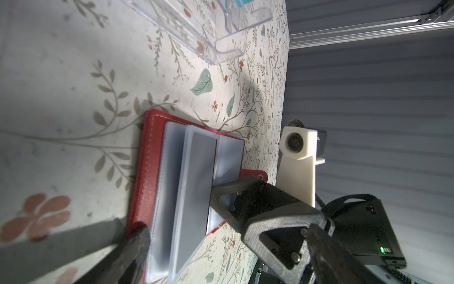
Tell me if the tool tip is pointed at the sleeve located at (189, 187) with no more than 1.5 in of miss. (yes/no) Yes
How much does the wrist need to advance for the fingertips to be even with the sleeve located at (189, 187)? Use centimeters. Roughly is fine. 3 cm
